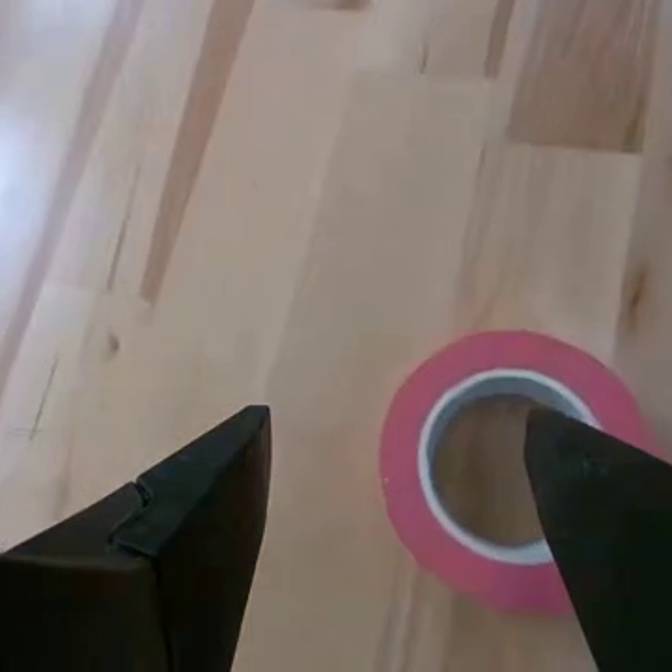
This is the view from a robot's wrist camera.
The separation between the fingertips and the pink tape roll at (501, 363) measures 4.8 centimeters.
